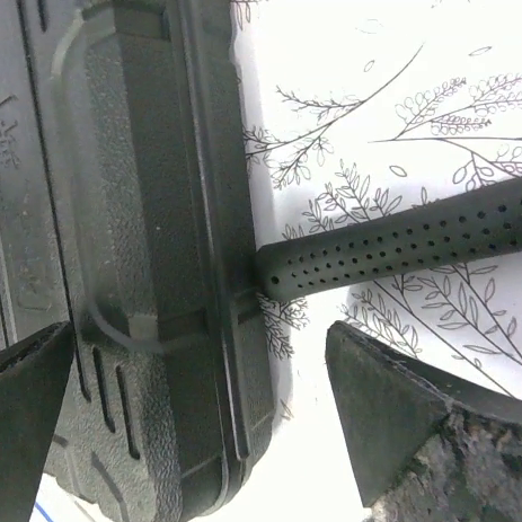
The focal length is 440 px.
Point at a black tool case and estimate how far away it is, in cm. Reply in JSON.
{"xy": [89, 115], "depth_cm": 13.0}
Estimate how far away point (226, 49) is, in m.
0.156
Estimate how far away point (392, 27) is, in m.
0.130
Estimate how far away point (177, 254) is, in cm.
13.9
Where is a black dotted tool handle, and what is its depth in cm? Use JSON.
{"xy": [507, 217], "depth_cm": 10.6}
